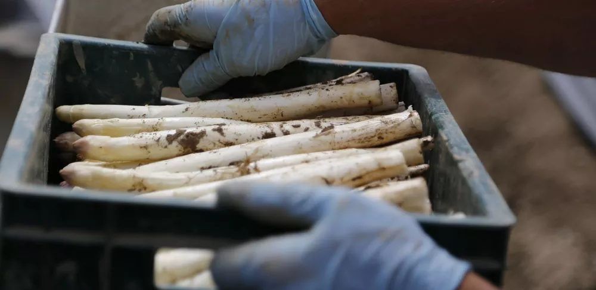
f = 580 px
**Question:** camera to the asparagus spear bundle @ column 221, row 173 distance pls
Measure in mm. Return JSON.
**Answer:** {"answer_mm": 411}

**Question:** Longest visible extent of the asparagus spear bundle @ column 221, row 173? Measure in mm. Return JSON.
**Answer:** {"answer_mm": 250}

